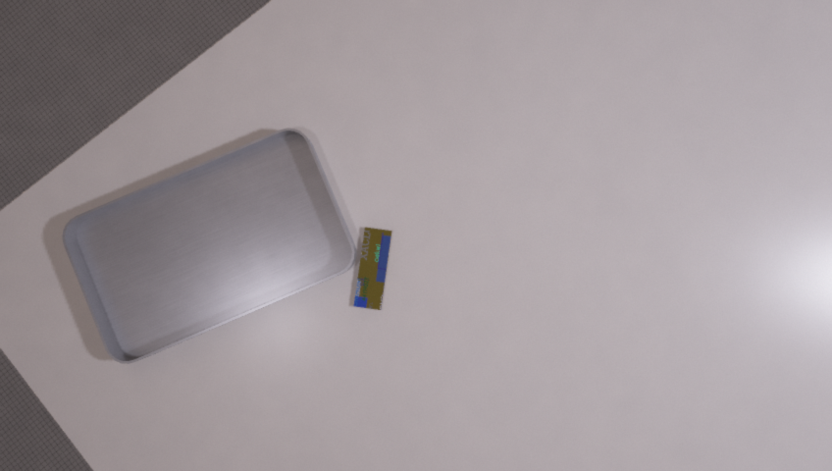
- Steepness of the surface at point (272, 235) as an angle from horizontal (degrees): 0°
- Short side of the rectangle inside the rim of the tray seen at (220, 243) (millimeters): 132 millimetres
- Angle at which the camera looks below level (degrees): 88°
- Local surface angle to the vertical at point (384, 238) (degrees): 90°
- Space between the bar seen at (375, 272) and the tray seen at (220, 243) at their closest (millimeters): 4 millimetres
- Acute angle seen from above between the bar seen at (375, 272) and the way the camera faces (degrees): 10°
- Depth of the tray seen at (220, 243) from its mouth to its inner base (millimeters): 13 millimetres
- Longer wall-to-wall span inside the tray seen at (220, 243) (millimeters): 225 millimetres
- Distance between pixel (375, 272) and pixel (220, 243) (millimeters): 140 millimetres
